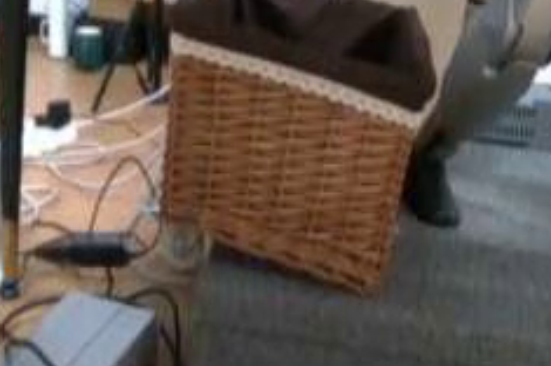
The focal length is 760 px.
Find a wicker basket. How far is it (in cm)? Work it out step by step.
Location: (284, 160)
Edge pixels: (171, 128), (397, 204)
Size in the image = √((397 − 171)² + (204 − 128)²) = 238 px
True size ≈ 28.5 cm
Distance from the camera = focal length × true size ÷ size in the image = 760 × 28.5 ÷ 238 = 91.0 cm
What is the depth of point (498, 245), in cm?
110.6
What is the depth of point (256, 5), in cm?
124.8
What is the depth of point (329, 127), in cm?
90.1
